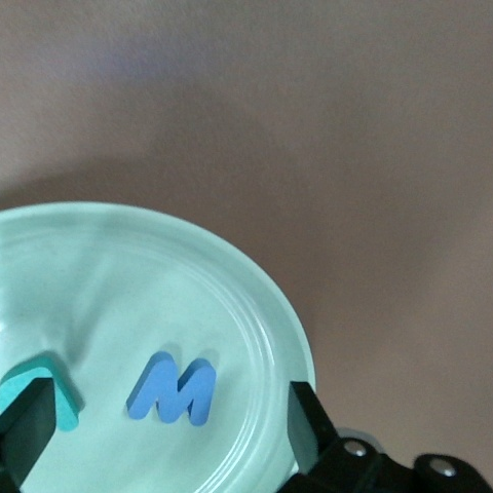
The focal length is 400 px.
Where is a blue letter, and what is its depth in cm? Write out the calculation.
Position in the image: (189, 392)
Opposite edges: (137, 383), (212, 396)
Size in pixels = sqrt((212 - 137)^2 + (396 - 383)^2) = 76 px
True size: about 3.5 cm
Distance = focal length * true size / size in pixels = 400 * 3.5 / 76 = 18.4 cm
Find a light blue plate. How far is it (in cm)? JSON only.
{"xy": [96, 287], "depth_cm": 16.1}
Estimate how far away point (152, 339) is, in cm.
17.5
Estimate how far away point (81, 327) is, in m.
0.165
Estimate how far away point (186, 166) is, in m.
0.163
